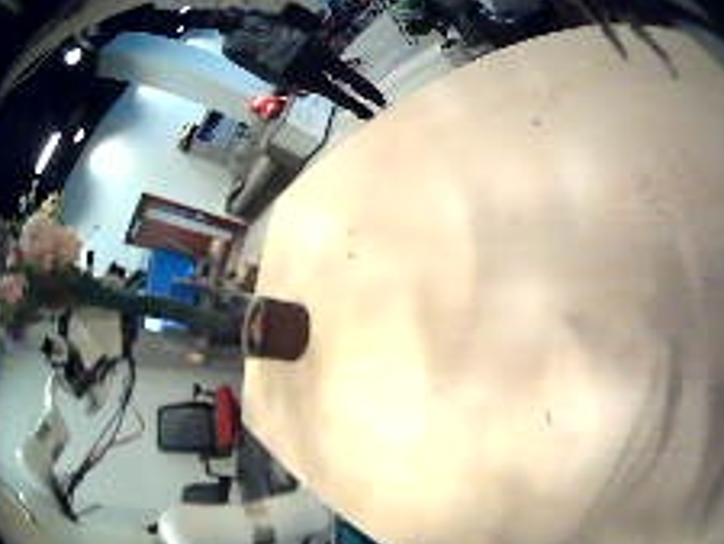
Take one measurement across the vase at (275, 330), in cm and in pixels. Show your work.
Physical size ≈ 10.3 cm
Edge pixels: (275, 300), (275, 358)
Size in pixels = 358 - 300 = 58 px
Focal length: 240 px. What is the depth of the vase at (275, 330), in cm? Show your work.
Depth = focal length · physical size / size in pixels = 240 · 10.3 / 58 = 42.6 cm
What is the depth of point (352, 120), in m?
2.031
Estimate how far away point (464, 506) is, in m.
0.192
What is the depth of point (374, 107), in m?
1.820
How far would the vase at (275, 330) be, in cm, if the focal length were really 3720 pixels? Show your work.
Depth = focal length · physical size / size in pixels = 3720 · 10.3 / 58 = 660.6 cm
